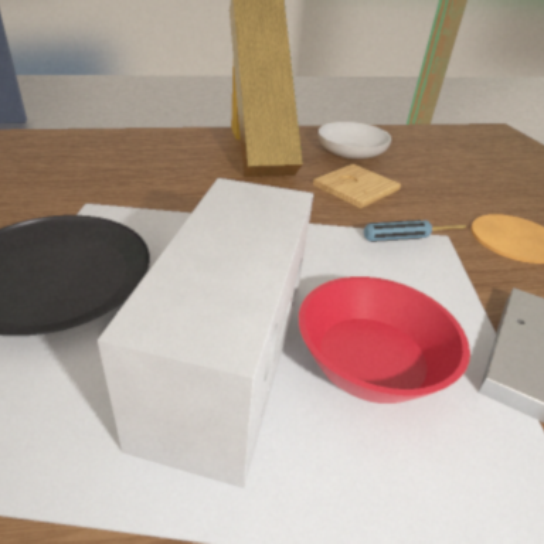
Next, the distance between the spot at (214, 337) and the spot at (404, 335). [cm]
20.6

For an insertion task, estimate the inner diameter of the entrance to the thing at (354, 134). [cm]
10.4

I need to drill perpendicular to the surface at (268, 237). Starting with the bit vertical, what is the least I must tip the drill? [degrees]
0

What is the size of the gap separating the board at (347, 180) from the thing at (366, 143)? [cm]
1.8

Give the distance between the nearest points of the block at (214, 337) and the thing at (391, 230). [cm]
11.7

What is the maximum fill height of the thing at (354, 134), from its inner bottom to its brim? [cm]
2.5

